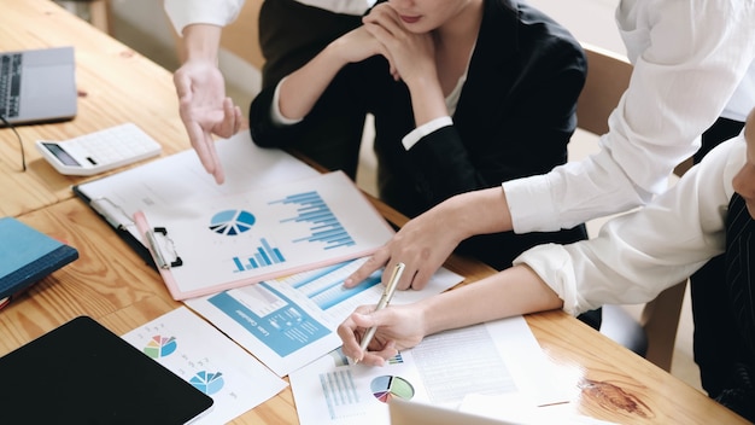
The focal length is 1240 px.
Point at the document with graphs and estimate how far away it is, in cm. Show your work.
Location: (302, 310)
Edges: (217, 327), (461, 279)
Size in pixels = √((461 - 217)² + (327 - 279)²) = 249 px
True size ≈ 27.2 cm
Depth = focal length × true size / size in pixels = 1240 × 27.2 / 249 = 135.5 cm
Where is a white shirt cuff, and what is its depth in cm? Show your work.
Location: (531, 204)
Edges: (518, 179), (544, 231)
Size in pixels = √((544 - 518)² + (231 - 179)²) = 58 px
True size ≈ 6.7 cm
Depth = focal length × true size / size in pixels = 1240 × 6.7 / 58 = 143.2 cm
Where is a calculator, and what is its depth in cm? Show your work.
Location: (99, 150)
Edges: (42, 156), (157, 143)
Size in pixels = √((157 - 42)² + (156 - 143)²) = 116 px
True size ≈ 15.0 cm
Depth = focal length × true size / size in pixels = 1240 × 15.0 / 116 = 160.3 cm
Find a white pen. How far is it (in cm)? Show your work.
Location: (382, 303)
Edges: (356, 362), (402, 263)
Size in pixels = √((402 - 356)² + (362 - 263)²) = 109 px
True size ≈ 11.8 cm
Depth = focal length × true size / size in pixels = 1240 × 11.8 / 109 = 134.2 cm
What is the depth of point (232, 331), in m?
1.321
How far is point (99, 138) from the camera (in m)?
1.644
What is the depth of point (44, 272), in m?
1.355
